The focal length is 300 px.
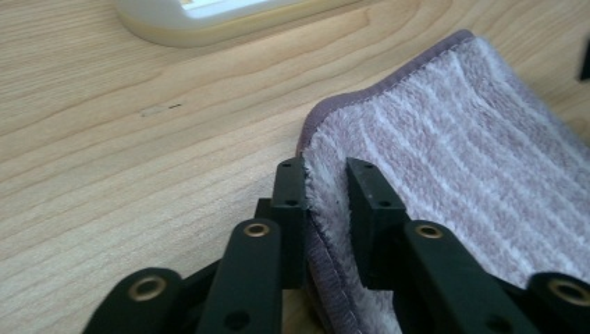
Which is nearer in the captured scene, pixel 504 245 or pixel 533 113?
pixel 504 245

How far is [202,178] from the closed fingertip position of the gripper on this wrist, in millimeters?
45

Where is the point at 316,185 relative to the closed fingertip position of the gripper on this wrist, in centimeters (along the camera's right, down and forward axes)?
(-0.3, -0.2, -2.1)

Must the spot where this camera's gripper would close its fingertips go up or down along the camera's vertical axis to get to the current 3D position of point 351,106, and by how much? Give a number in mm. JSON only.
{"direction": "up", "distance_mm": 31}

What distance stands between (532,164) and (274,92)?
0.113 meters

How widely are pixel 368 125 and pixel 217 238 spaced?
0.225 feet

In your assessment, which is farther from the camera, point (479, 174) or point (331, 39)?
point (331, 39)

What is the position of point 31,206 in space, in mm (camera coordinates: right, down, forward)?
(-88, 13, 100)

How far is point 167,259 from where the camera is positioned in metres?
0.098

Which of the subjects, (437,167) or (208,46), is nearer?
(437,167)

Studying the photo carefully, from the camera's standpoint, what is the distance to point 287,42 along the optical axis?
0.165m

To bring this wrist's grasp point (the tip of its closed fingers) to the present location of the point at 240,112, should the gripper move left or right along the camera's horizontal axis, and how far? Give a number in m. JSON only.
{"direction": "left", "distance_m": 0.034}

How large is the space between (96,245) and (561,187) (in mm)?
167

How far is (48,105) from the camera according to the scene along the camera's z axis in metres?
0.121

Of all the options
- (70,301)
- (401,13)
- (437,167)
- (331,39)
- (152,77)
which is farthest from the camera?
(401,13)

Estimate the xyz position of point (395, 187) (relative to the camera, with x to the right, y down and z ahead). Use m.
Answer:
(0.035, 0.007, 0.104)

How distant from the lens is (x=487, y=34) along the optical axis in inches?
8.00

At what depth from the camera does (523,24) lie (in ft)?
0.718

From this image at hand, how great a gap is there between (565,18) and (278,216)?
299mm

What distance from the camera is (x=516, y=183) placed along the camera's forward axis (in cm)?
11.2

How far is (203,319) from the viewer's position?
0.046m

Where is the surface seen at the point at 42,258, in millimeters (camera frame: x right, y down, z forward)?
(-78, 28, 92)

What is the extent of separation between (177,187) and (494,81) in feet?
0.527

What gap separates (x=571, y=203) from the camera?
11.3cm

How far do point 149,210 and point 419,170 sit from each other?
0.317ft

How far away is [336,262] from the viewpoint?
3.31 inches

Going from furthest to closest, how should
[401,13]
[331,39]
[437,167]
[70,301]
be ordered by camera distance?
[401,13], [331,39], [437,167], [70,301]
